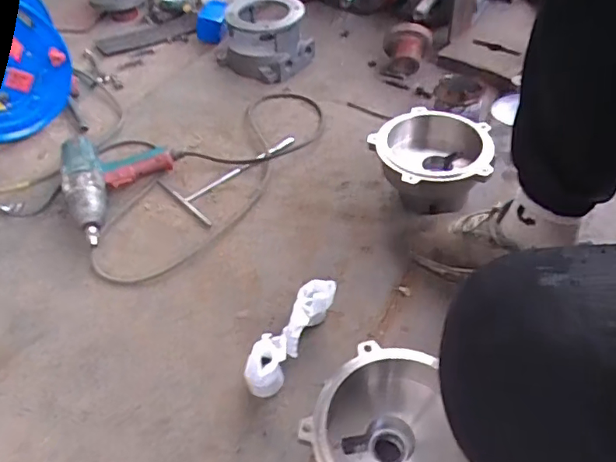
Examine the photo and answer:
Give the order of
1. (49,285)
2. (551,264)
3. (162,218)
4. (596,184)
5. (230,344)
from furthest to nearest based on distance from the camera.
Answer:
(162,218) → (49,285) → (230,344) → (596,184) → (551,264)

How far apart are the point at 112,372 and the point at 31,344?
0.15 meters

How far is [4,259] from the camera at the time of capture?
92.6 centimetres

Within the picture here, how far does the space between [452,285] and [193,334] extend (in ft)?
1.35

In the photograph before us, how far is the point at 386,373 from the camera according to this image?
62.4 cm

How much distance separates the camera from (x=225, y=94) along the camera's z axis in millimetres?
1251

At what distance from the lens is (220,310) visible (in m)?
0.82

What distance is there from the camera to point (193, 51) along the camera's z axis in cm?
142.3

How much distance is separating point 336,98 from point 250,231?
18.51 inches

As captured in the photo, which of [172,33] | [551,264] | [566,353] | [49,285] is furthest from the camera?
[172,33]

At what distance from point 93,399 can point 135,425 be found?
0.259ft

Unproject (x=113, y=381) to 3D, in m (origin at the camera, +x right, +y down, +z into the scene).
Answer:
(-0.282, 0.219, 0.749)

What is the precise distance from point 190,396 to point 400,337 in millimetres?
313

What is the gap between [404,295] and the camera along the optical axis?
0.83m

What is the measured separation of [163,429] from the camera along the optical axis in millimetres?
697

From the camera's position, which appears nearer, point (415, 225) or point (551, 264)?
point (551, 264)

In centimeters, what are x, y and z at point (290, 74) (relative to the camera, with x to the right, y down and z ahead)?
(-4.3, -38.8, 127.4)

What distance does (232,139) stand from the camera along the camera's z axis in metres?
1.15

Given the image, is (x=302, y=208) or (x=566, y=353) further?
(x=302, y=208)

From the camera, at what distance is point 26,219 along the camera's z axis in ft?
3.24

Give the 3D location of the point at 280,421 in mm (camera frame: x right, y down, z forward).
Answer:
(-36, 252, 679)

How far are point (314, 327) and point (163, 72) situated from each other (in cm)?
87.8

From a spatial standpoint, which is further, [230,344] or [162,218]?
[162,218]
